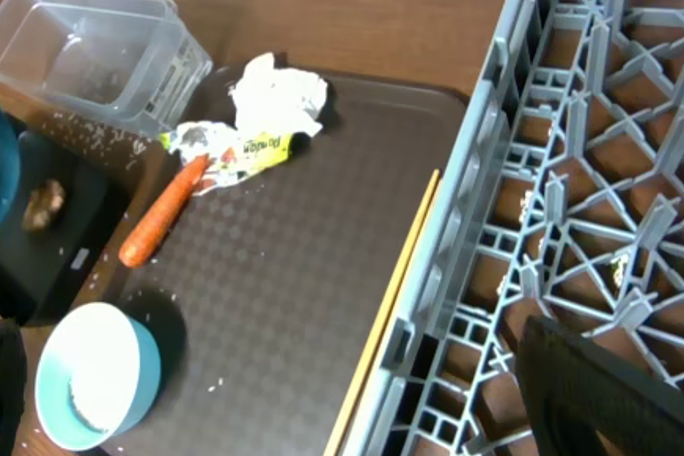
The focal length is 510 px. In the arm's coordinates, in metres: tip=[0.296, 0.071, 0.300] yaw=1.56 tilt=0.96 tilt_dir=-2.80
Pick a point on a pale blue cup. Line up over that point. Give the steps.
Pale blue cup: at (96, 326)
Where the gripper would land: (476, 403)
Gap right in the picture ≈ -0.322 m
Gap up in the picture ≈ 0.068 m
Picture right, in the arm's axes = (cos(yaw), sin(yaw)) = (cos(1.56), sin(1.56)) = (0.011, 1.000)
Picture up, in the arm's axes = (-sin(yaw), cos(yaw)) = (-1.000, 0.011)
Move = gap right × picture right + gap up × picture up = -0.322 × (0.011, 1.000) + 0.068 × (-1.000, 0.011) = (-0.072, -0.321) m
Target = tip + move = (0.296, 0.071) + (-0.072, -0.321) = (0.224, -0.250) m
Length of the move = √((-0.072)² + (-0.321)²) = 0.329 m
Lined up before moving (within 0.02 m)? 0.329 ≥ 0.02, so no
